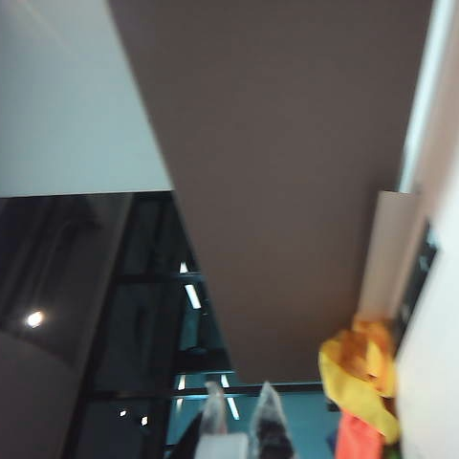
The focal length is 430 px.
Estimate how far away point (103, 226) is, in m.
3.70
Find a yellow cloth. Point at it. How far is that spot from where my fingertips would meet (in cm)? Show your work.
Where the fingertips would meet: at (242, 397), depth ~ 9.6 cm
Yellow cloth: at (357, 362), depth ~ 85.2 cm
Ahead = object depth - fingertip depth = 85.2 - 9.6 = 75.6 cm
Right of the fingertips ~ 15.4 cm
Down from the fingertips ~ 22.7 cm
Total distance = sqrt(ahead**2 + right**2 + down**2) = sqrt(75.6**2 + 15.4**2 + 22.7**2) = 80.4 cm
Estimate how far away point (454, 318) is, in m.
0.48
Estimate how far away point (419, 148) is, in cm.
57.1
